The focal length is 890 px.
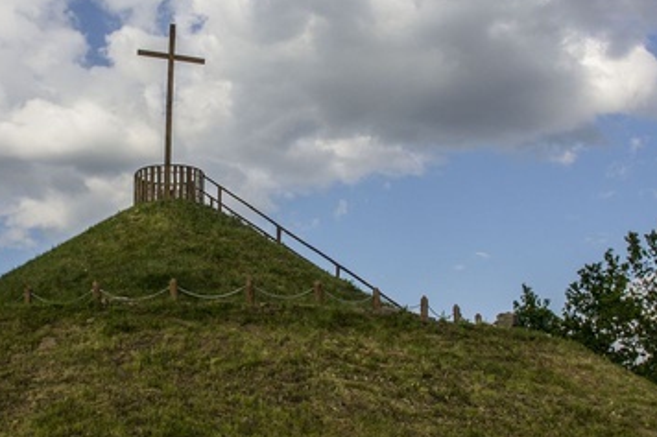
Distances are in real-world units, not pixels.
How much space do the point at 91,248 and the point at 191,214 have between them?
450 cm

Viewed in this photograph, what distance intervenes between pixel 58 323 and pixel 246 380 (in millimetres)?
7013

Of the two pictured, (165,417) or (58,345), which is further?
(58,345)

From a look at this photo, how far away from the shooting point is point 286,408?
21.9 m

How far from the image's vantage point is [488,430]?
2308cm

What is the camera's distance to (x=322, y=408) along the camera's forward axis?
2223cm

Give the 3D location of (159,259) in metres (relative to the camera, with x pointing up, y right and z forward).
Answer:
(-1.51, -6.16, 31.81)

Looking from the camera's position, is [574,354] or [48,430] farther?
[574,354]

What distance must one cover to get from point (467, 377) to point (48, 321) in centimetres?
1260

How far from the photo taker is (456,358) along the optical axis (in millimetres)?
27544

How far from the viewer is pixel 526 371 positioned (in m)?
27.8

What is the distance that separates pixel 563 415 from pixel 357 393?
5.80 metres

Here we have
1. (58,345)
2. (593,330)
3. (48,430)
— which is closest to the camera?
(48,430)

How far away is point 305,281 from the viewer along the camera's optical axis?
108ft

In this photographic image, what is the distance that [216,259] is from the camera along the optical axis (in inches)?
1288

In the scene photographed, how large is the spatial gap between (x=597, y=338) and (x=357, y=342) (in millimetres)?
23343

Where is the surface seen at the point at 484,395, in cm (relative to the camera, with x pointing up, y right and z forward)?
(-484, 414, 2520)

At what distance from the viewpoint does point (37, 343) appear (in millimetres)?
25172

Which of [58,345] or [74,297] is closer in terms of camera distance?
[58,345]

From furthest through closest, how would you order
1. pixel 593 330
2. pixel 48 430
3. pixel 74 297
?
pixel 593 330, pixel 74 297, pixel 48 430

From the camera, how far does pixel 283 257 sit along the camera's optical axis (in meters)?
35.5

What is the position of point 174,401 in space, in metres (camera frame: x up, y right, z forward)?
(-4.53, -3.82, 21.66)

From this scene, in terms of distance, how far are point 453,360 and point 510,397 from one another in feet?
7.56
